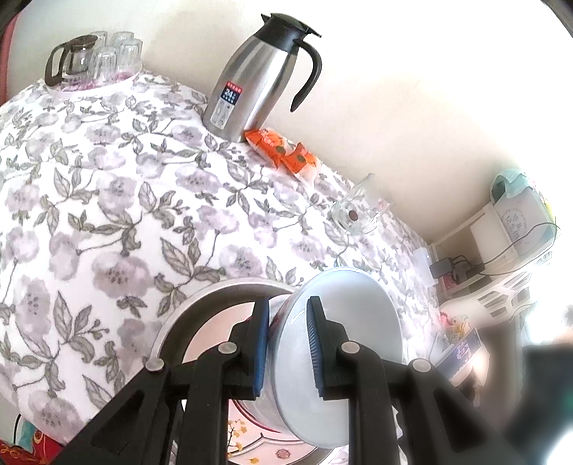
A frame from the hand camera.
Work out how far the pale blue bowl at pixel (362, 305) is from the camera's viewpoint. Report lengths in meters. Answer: 0.156
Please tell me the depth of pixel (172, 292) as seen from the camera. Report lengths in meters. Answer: 0.248
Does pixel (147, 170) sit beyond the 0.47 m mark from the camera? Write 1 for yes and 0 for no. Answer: 0
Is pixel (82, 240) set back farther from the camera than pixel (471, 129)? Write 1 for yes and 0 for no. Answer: 0
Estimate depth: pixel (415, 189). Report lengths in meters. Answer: 0.626
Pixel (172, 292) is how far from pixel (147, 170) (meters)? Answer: 0.194
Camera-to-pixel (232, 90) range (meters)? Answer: 0.361
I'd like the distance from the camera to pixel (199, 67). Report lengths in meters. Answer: 0.459
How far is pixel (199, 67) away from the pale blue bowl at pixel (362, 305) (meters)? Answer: 0.620
